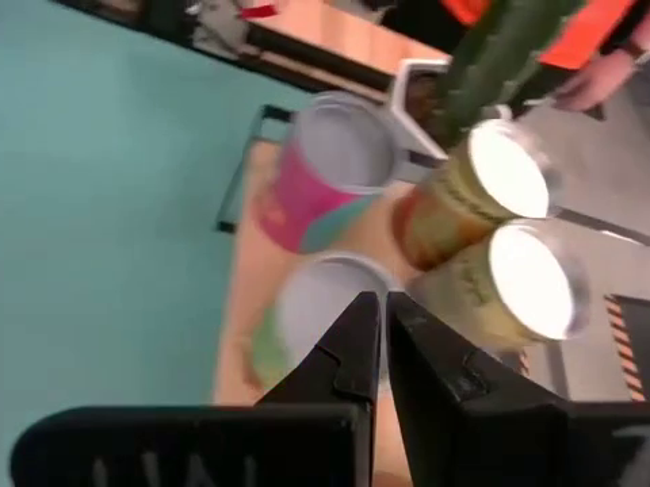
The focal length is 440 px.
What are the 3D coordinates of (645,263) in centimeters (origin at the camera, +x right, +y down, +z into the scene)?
(159.9, 9.9, 210.8)

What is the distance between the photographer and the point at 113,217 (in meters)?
0.40

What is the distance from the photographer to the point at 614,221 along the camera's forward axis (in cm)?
215.8

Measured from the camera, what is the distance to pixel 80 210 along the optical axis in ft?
1.29

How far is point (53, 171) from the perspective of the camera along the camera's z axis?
398 millimetres

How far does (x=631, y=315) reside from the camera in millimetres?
1896

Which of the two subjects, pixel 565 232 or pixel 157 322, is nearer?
pixel 157 322

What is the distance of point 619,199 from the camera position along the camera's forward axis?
226.0 centimetres

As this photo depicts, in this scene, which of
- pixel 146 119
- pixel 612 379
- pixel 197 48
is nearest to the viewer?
pixel 146 119

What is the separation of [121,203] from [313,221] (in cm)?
24.0

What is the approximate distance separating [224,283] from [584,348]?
1.76m

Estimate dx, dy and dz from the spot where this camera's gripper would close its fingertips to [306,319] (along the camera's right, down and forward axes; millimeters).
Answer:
(-24, 15, 82)

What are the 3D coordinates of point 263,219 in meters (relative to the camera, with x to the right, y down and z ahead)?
(-0.038, -0.015, 0.279)

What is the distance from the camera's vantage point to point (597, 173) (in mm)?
2290

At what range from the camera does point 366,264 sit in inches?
8.19

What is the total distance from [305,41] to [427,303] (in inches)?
16.93

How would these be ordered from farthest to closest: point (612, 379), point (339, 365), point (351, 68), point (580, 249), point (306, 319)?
point (580, 249) → point (612, 379) → point (351, 68) → point (306, 319) → point (339, 365)

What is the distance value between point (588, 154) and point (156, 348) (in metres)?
2.59

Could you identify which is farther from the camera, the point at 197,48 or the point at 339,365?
the point at 197,48

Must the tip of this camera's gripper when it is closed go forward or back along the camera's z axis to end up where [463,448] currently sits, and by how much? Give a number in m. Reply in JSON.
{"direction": "back", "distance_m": 0.054}

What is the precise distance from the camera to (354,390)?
6.2 cm

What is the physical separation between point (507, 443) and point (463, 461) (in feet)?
0.05

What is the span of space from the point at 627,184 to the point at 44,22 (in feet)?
9.03

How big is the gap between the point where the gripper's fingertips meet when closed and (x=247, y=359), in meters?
0.16

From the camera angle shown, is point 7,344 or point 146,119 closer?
point 7,344

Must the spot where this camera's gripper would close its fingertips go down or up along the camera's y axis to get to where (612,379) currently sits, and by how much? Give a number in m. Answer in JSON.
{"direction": "down", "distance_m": 0.526}

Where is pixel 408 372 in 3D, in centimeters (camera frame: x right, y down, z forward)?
(1.5, 2.4, 8.1)
